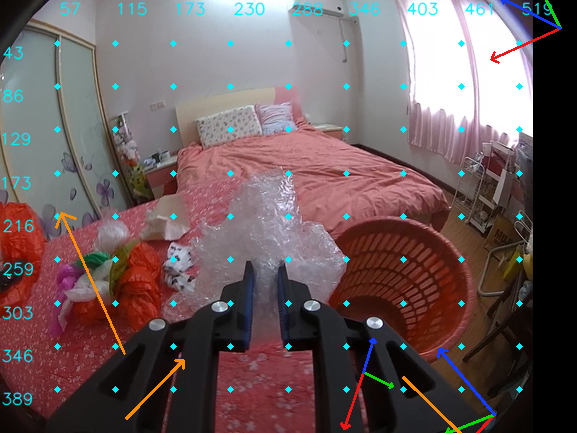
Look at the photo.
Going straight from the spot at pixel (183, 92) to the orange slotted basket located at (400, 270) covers two hundred fifty-three centimetres.
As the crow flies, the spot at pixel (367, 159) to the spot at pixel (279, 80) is one hundred seventy centimetres.
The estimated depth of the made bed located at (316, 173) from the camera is one hundred sixteen centimetres.
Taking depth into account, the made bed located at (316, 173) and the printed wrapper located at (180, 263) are one hundred three centimetres apart.
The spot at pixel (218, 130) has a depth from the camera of two hundred one centimetres.
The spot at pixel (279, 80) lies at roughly two hundred seventeen centimetres from the camera.
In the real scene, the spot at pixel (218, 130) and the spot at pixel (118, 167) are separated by one hundred thirty-four centimetres, point to point.
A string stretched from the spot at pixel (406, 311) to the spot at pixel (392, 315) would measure four centimetres.
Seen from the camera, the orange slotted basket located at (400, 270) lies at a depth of thirty-seven centimetres.
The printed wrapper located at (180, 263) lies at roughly twenty-nine centimetres from the camera.
